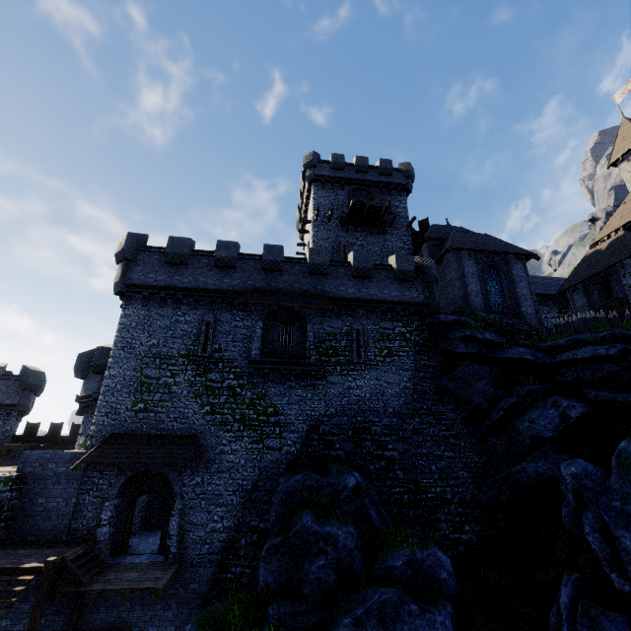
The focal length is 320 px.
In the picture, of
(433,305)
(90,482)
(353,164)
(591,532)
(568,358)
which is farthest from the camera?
(353,164)

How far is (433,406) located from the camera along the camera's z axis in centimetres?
1888

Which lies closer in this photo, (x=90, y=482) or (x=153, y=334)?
(x=90, y=482)

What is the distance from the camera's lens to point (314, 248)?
2116cm

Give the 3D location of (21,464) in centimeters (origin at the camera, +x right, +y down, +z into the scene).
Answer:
(-1438, 730, 1541)

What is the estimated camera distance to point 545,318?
37.4 meters

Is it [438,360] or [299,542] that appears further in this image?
[438,360]

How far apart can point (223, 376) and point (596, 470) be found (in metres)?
17.6

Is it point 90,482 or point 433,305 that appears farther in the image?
point 433,305

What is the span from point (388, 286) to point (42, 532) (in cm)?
2237

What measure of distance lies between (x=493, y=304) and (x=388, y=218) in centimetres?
1346

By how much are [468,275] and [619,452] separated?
1322 cm

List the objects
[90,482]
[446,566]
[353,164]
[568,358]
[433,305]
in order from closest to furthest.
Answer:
[446,566] → [90,482] → [568,358] → [433,305] → [353,164]

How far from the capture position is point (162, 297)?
19.2 meters

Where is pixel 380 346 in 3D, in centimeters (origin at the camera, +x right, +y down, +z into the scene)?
(413, 199, 2017)

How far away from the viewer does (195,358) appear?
1845 centimetres

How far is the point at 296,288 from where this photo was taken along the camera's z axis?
2050 centimetres

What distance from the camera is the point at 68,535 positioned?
14.8 meters

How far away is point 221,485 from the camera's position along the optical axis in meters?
16.2

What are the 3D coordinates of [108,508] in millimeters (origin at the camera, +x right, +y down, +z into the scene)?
(-9907, 9245, 15133)

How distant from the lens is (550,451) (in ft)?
50.7

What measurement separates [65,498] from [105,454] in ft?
8.37

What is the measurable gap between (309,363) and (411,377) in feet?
21.5
